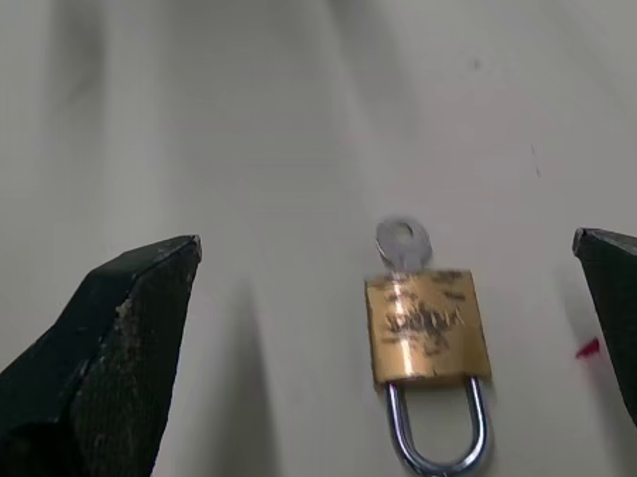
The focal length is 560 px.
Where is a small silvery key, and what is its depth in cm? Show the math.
Pixel: (403, 243)
Opposite edges: (376, 244), (430, 244)
Apparent size = 430 - 376 = 54 px
Physical size ≈ 1.3 cm
Depth = focal length * physical size / apparent size = 560 * 1.3 / 54 = 13.5 cm
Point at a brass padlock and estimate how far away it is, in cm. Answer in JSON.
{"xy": [425, 326], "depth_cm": 12.0}
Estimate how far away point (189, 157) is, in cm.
15.8
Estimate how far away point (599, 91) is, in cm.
16.2
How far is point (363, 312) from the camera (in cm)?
13.1
